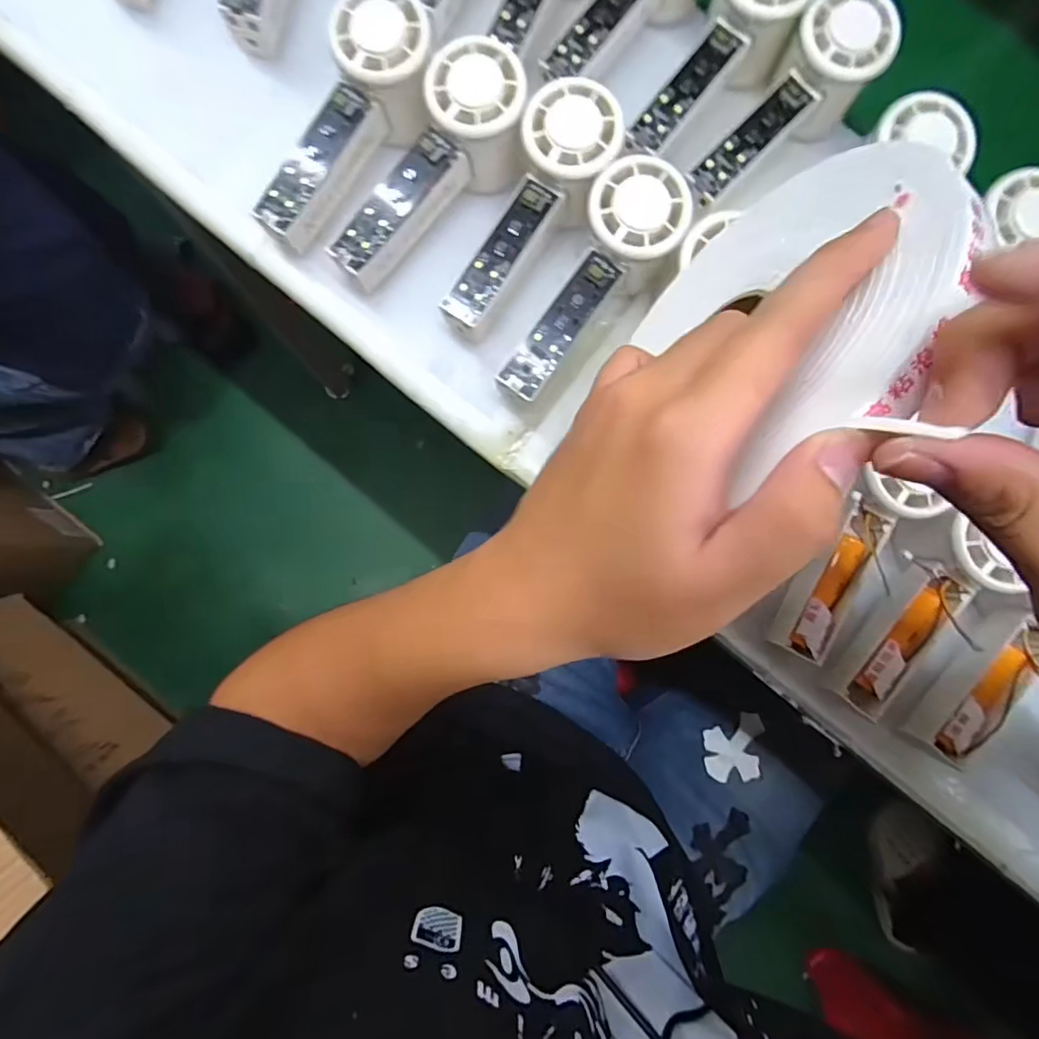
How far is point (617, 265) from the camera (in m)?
0.308
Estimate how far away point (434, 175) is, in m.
0.310
